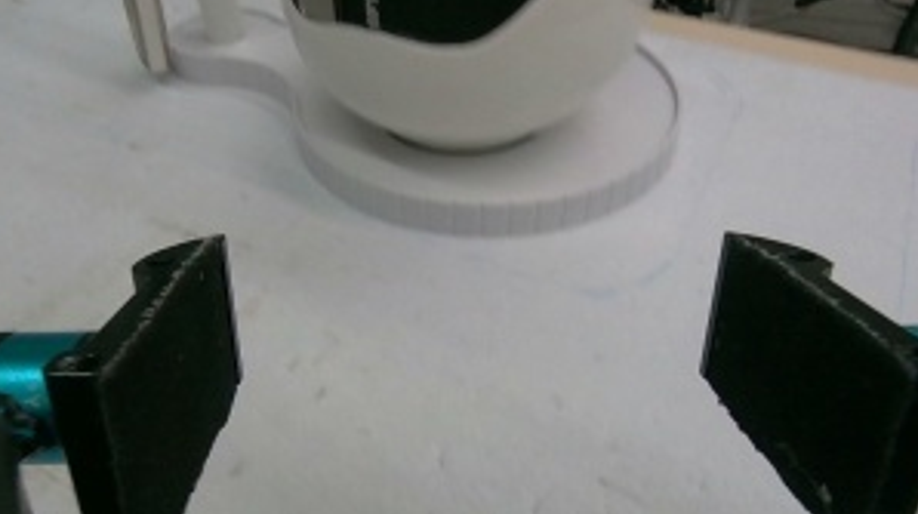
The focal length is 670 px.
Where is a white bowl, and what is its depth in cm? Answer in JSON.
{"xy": [460, 96], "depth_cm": 22.0}
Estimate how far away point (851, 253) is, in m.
0.235
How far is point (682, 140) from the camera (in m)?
0.287
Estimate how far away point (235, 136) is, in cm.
29.8
